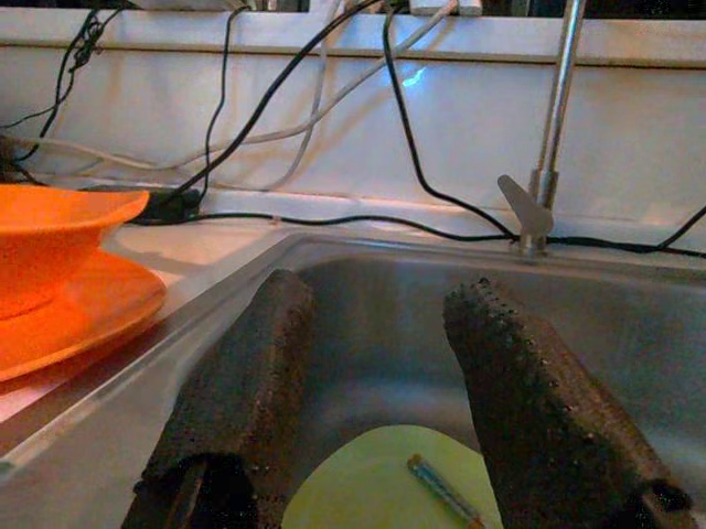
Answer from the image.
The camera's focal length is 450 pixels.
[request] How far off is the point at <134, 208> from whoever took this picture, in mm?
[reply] Close to 273 mm.
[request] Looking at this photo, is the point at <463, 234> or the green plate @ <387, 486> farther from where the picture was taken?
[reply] The farther one is the point at <463, 234>.
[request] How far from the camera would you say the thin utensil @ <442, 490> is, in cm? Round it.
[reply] That's 35 cm.
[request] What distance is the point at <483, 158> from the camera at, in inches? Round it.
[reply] 20 in.
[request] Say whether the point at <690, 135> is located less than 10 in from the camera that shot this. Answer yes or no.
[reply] No
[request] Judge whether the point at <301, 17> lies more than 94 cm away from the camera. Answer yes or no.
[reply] No
